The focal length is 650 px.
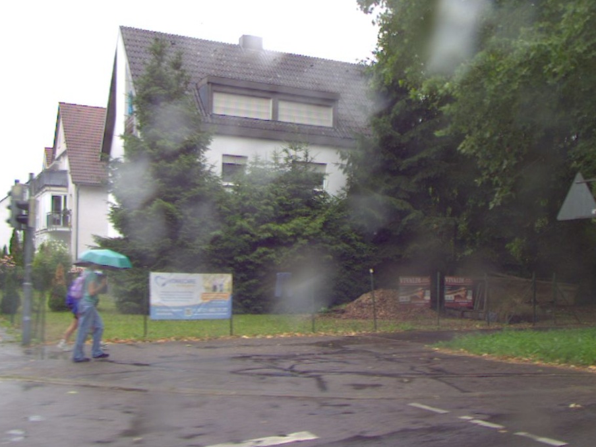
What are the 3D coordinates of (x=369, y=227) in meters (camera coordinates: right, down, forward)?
(2.76, 0.14, 25.50)

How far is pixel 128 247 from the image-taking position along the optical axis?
863 inches

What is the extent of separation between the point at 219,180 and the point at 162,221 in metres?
5.82

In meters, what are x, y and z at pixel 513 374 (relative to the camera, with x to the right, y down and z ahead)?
(2.94, 1.99, 8.90)

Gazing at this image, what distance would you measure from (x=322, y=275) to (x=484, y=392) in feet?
55.7

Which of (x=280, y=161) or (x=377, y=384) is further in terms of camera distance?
(x=280, y=161)

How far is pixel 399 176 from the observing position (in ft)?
82.0

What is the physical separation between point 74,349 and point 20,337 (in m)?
2.78

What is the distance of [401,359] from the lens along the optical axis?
10.6 meters

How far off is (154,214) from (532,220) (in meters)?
20.2

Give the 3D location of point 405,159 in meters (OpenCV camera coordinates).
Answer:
(4.06, -2.33, 25.22)

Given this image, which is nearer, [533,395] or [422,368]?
[533,395]

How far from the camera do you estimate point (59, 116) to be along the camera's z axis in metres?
46.3

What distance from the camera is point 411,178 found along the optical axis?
978 inches

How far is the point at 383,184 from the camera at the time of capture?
83.2 ft

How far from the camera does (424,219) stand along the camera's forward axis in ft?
80.2

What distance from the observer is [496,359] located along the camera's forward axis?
34.3 ft

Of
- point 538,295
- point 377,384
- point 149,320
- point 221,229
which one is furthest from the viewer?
point 538,295

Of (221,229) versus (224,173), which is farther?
(224,173)

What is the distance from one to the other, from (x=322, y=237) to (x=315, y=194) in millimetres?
1798

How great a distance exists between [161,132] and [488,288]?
1285 centimetres

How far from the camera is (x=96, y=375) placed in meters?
8.59

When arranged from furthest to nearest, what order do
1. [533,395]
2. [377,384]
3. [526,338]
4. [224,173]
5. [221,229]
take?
[224,173], [221,229], [526,338], [377,384], [533,395]
